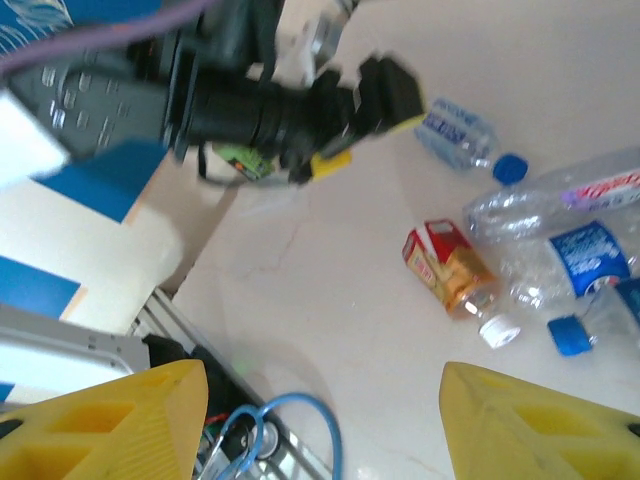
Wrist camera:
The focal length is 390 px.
Question: Fill the blank with left or right so the sentence is correct for the camera view: 'The gripper is not to the ___ of the white cap @ (498, 330).'
Answer: right

Question: If the image were spun a whole turn in its own plane, would the blue label @ (594, 260) lie to the right or left of the bottle @ (452, 132)?
Answer: right

Question: To start with the rightmost of the two items in the image, which should the arm pick up, the bottle @ (452, 132) or the blue label @ (594, 260)?
Answer: the blue label

Question: After turning the picture upside down, would the bottle @ (452, 132) end up nearer the top edge than the blue cap @ (570, 335)?
Answer: no

Question: From the camera's view, if the gripper moved a little leftward, would the space between it and the blue cap @ (570, 335) get larger or smaller?
Answer: larger

